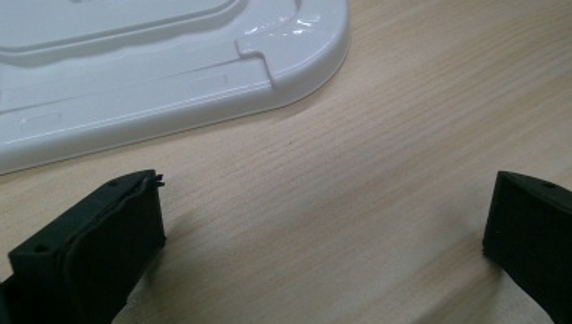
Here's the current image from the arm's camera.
Input: How far from the white lid at (159, 67) is pixel (363, 272), in meters? Leave out the unit.
Output: 0.095
Input: What is the distance between the camera and pixel (477, 67), in meters? Leave out the unit.
Output: 0.123
Input: the depth at the white lid at (159, 67), in meters? Leave out the unit.
Output: 0.118
Input: whats closer to the camera pixel (26, 266) or pixel (310, 215)
Output: pixel (26, 266)
Input: what's the real distance pixel (168, 40) to pixel (50, 68)
I need it in meters. Leave out the unit.
Output: 0.043
Input: how far away is pixel (168, 40) from the camera in this shot
I need it in meters. Leave out the unit.
Output: 0.125
